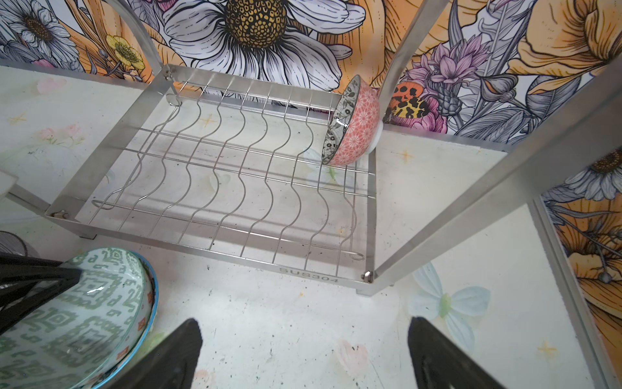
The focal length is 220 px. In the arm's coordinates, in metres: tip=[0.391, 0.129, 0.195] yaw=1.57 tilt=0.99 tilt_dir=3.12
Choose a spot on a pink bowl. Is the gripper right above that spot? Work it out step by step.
Pink bowl: at (359, 135)
Spot straight below the gripper: (296, 336)
Offset right in the image ≈ 0.074 m
Offset up in the image ≈ 0.199 m
Image right, in the arm's axes = (cos(yaw), sin(yaw)) = (cos(1.57), sin(1.57)) = (0.001, 1.000)
Image up, in the arm's axes = (-sin(yaw), cos(yaw)) = (-1.000, 0.001)
Move = offset right × image right + offset up × image up = 0.074 × (0.001, 1.000) + 0.199 × (-1.000, 0.001) = (-0.199, 0.074) m
Goal = tip + move = (0.391, 0.129) + (-0.199, 0.074) = (0.192, 0.203) m
Length of the move = √((-0.199)² + 0.074²) = 0.212 m
Lined up (within 0.02 m)? 0.212 ≥ 0.02, so no
